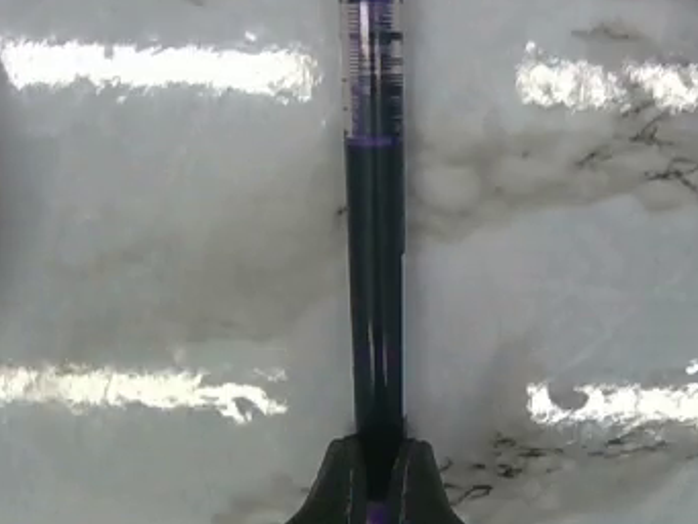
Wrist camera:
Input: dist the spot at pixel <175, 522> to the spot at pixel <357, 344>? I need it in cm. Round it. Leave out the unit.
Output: 5
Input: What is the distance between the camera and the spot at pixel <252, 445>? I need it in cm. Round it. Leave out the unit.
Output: 15
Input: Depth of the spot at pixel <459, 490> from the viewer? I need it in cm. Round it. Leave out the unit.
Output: 15
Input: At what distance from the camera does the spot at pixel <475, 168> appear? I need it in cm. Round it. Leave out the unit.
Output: 14
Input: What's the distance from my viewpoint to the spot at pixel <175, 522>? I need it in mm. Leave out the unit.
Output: 158
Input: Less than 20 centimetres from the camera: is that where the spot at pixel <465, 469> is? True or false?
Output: True
